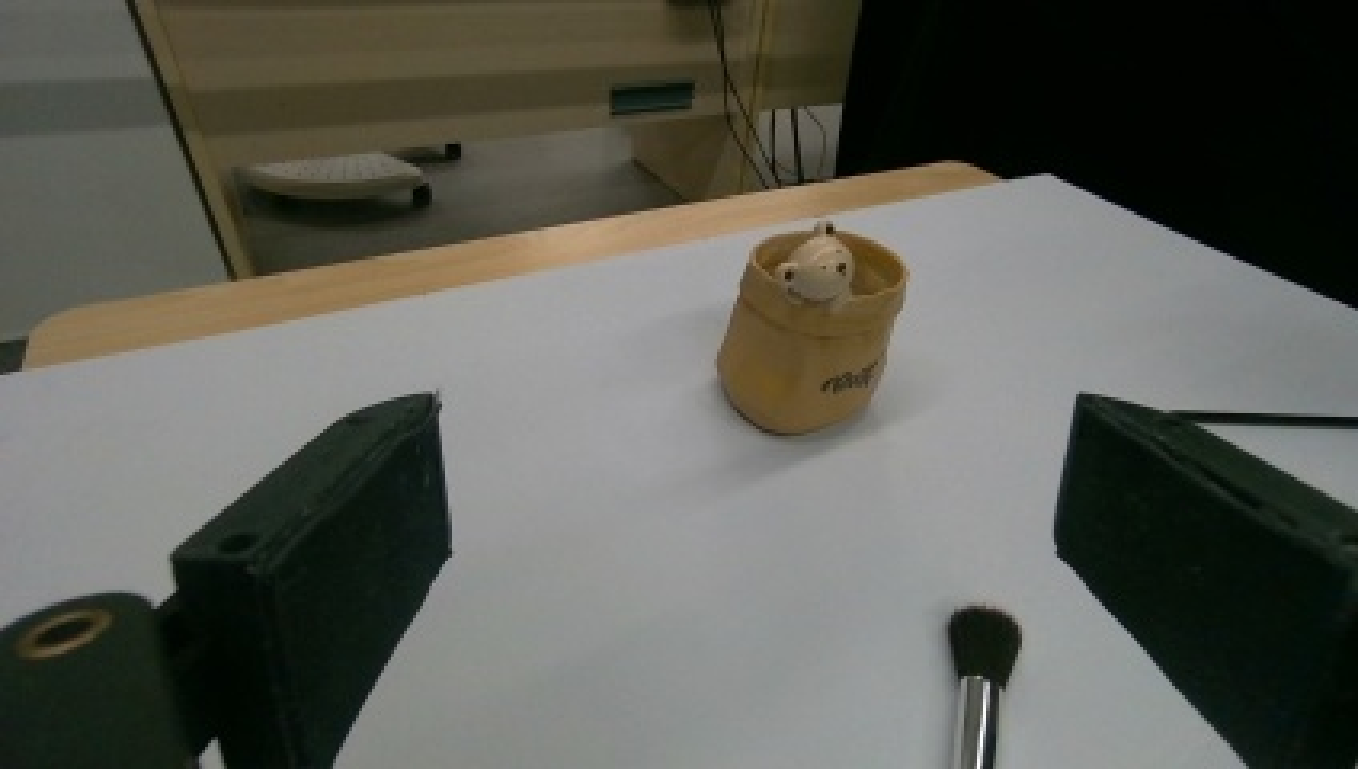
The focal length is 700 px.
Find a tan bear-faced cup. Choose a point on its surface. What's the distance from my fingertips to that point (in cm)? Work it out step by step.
Where the fingertips would meet: pixel (739, 430), depth ≈ 11.4 cm
Tan bear-faced cup: pixel (821, 280), depth ≈ 28.5 cm
Forward = object depth - fingertip depth = 28.5 - 11.4 = 17.1 cm
Right of the fingertips ≈ 4.8 cm
Down from the fingertips ≈ -5.0 cm
Total distance = √(forward² + right² + down²) = √(17.1² + 4.8² + (-5.0)²) = 18.5 cm
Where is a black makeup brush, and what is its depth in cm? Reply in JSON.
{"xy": [981, 629], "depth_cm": 25.1}
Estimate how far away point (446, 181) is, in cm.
202.9
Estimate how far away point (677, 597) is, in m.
0.266
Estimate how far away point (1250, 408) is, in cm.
39.5
